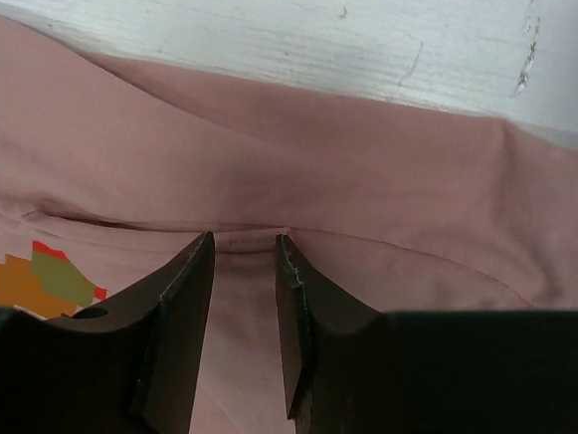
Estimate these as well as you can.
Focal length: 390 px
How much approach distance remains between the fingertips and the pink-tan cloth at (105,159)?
0.035 metres

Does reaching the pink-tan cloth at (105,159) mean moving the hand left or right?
left

